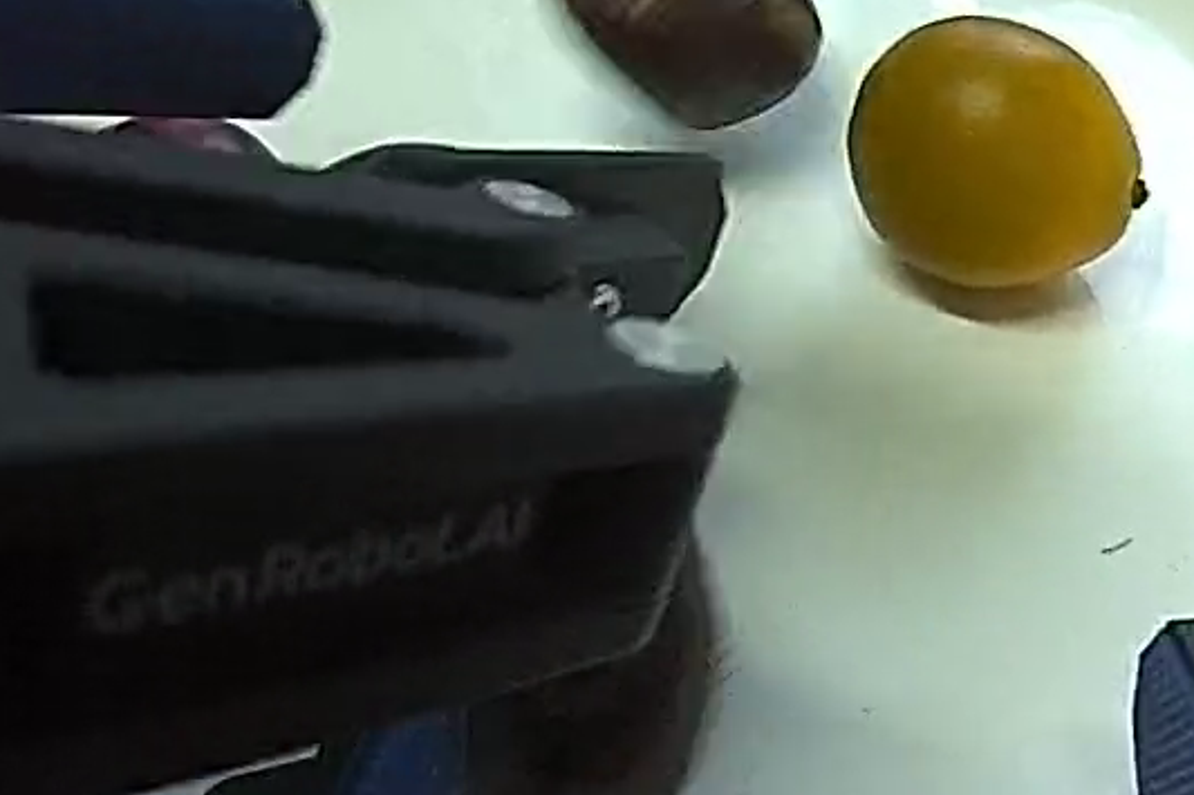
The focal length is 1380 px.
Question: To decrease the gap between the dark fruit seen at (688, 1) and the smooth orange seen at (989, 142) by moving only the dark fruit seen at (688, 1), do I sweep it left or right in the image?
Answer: right

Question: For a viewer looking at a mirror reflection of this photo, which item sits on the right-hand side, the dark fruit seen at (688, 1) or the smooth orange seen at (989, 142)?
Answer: the dark fruit

